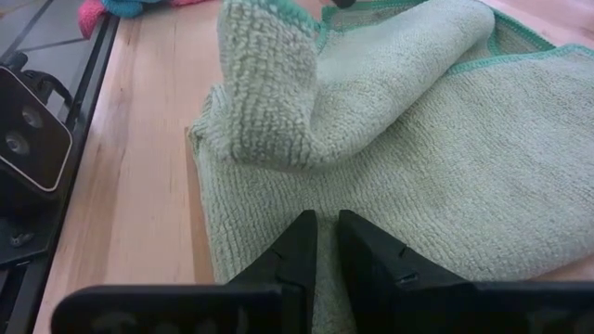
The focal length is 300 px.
Question: Horizontal alignment with the soft light green microfiber towel at x=399, y=111 requires moving which way, left or right?
Options: right | left
Answer: right

Question: Report the depth value at the soft light green microfiber towel at x=399, y=111.
Options: 5.1in | 3.5in
Answer: 5.1in

